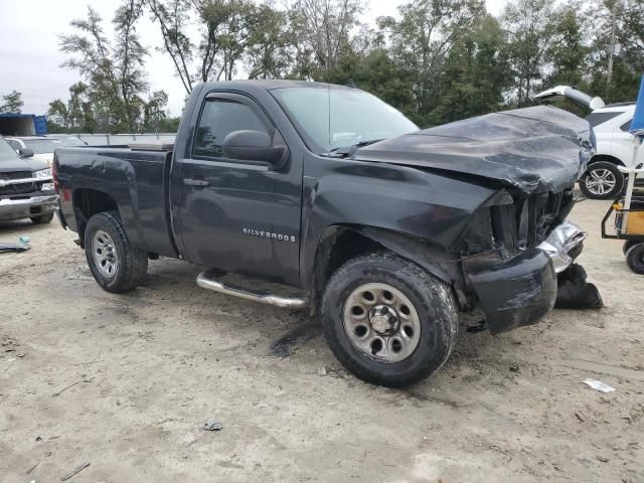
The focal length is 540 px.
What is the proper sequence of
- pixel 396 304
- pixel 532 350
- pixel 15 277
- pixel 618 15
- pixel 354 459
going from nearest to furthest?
pixel 354 459 → pixel 396 304 → pixel 532 350 → pixel 15 277 → pixel 618 15

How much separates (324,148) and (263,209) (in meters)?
0.61

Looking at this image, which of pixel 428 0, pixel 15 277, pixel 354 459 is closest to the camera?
pixel 354 459

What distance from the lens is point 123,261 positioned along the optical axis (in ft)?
16.8

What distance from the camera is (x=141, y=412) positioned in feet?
10.5

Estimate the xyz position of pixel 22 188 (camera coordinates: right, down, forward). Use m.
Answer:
(-5.06, -0.89, 9.14)

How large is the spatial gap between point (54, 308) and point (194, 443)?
2915 millimetres

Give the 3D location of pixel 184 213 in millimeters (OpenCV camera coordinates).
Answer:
(-1100, -222, 4328)

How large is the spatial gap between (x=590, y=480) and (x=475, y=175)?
62.6 inches

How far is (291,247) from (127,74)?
35.0m

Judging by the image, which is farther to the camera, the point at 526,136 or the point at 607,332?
the point at 607,332

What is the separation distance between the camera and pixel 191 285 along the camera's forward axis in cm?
570

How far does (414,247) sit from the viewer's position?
3.22 metres

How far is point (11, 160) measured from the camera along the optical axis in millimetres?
9578

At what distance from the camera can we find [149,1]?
33.6 metres

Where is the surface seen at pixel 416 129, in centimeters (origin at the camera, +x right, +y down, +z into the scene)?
(80, -95, 457)

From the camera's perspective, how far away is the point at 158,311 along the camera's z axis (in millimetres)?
4930

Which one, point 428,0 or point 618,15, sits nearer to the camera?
point 618,15

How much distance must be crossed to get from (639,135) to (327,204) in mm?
4414

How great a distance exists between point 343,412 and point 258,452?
1.91 feet

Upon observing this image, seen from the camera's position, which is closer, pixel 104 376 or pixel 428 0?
pixel 104 376

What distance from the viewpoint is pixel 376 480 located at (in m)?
2.54

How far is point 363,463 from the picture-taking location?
2.67 metres
